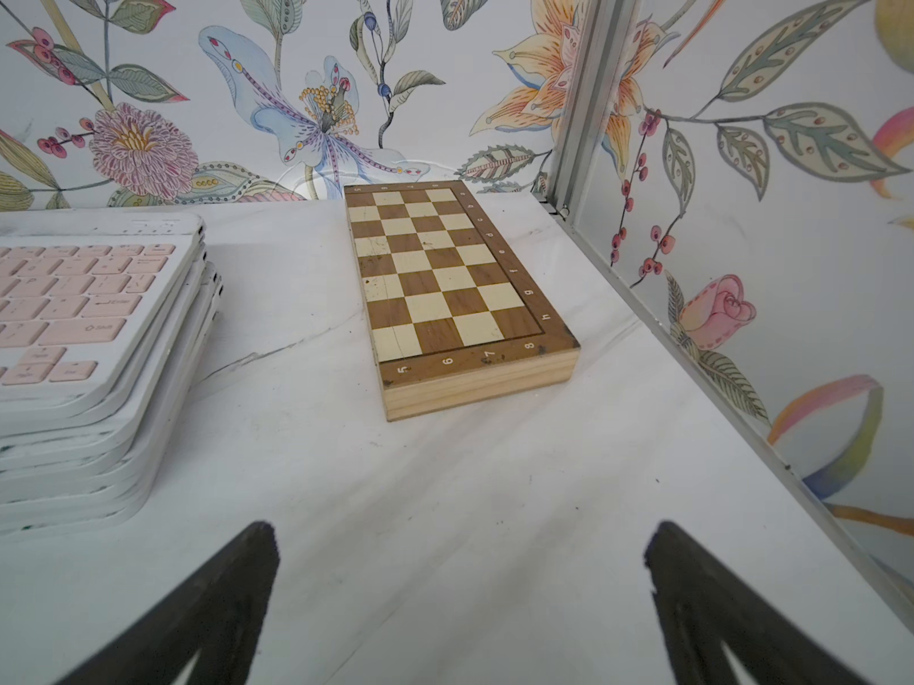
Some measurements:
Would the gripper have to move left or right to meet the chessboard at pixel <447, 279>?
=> left
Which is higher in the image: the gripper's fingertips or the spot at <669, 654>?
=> the gripper's fingertips
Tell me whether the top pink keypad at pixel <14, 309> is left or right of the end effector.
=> left
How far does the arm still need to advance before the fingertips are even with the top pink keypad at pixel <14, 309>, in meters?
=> about 0.104 m
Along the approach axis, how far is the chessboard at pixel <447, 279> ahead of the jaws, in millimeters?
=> about 204 mm
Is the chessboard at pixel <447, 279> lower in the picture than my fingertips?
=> no
